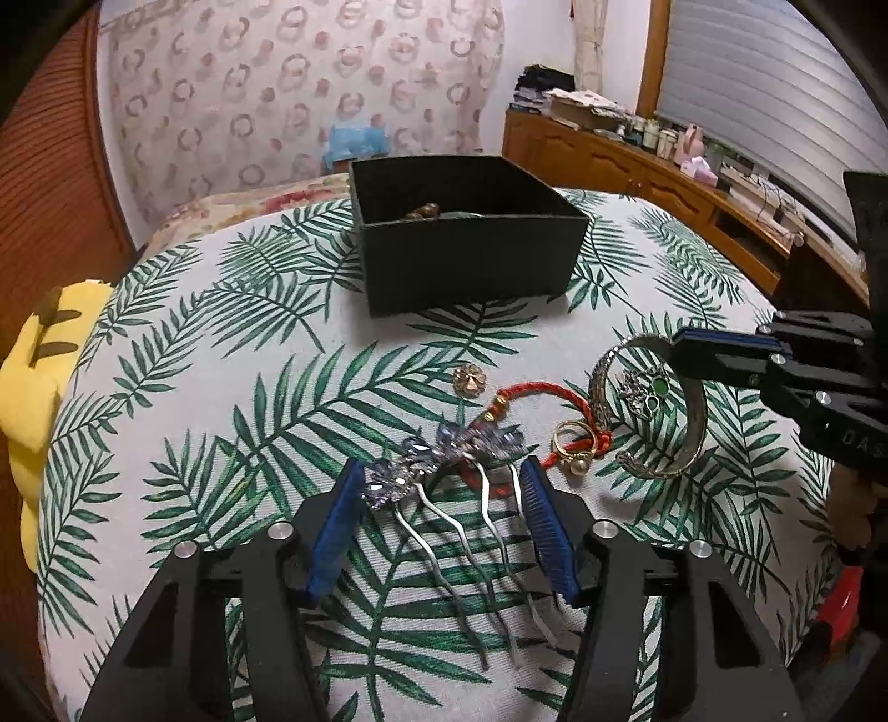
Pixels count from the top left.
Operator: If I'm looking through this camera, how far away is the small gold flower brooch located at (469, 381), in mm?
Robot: The depth is 156 millimeters.
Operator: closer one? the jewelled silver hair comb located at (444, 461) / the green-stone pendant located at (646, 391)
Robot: It's the jewelled silver hair comb.
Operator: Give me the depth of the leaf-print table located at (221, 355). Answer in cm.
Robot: Close to 16.3 centimeters.
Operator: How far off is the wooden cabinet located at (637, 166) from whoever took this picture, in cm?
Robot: It's roughly 109.5 centimeters from the lens.
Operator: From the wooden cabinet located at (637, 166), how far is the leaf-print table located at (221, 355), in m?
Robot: roughly 1.623 meters
